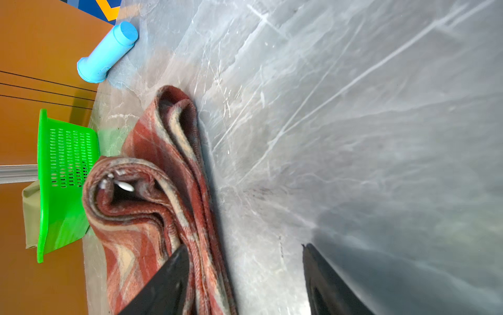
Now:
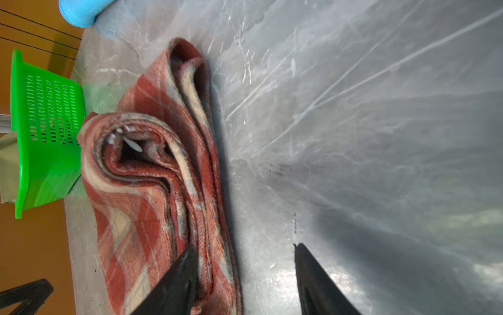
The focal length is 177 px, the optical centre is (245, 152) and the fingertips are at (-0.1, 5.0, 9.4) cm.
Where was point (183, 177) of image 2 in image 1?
[174, 210]
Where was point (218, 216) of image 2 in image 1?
[210, 245]
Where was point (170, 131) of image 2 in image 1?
[157, 169]
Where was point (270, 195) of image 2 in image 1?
[256, 220]
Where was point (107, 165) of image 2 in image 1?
[100, 208]
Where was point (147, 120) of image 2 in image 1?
[134, 163]
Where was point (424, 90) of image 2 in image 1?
[372, 109]
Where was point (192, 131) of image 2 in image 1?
[181, 166]
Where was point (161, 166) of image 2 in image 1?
[152, 203]
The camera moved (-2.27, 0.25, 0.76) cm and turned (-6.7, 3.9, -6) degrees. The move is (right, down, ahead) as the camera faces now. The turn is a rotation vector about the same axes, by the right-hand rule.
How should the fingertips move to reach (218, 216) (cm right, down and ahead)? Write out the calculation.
Match in image 1: (210, 245)
Lens distortion: small
With the camera's turn undone = (210, 245) rotated by (6.7, -3.9, 6) degrees = (191, 217)
Parallax in x = 191 - 218 = -27 px
Pixels from centre = 191 - 245 = -54 px
Depth = (focal length * move right - pixels from centre * move ahead) / parallax = (177 * (-2.27) - (-54) * 0.76) / (-27) = (-401.79 - (-41.04)) / (-27) = -360.75 / (-27) = 13.4 cm
Right of the camera ≈ -2.0 cm
Down from the camera ≈ 4.5 cm
Offset = (right, down, depth) - fingertips = (-2.0, 4.5, 13.4) - (-0.1, 5.0, 9.4) = (-1.9, -0.5, 4.0) cm
If I closed now, would that point be between the fingertips? no
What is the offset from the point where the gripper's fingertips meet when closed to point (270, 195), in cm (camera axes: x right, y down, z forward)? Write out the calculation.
Match in image 1: (256, 220)
Lens distortion: small
With the camera's turn undone = (256, 220) rotated by (6.7, -3.9, 6) degrees = (238, 197)
Parallax in x = 238 - 270 = -32 px
Pixels from centre = 238 - 245 = -7 px
Depth = (focal length * move right - pixels from centre * move ahead) / parallax = (177 * (-2.27) - (-7) * 0.76) / (-32) = (-401.79 - (-5.32)) / (-32) = -396.47 / (-32) = 12.4 cm
Right of the camera ≈ 1.7 cm
Down from the camera ≈ 2.8 cm
Offset = (right, down, depth) - fingertips = (1.7, 2.8, 12.4) - (-0.1, 5.0, 9.4) = (1.8, -2.2, 3.0) cm
If I closed now, would that point be between the fingertips? no
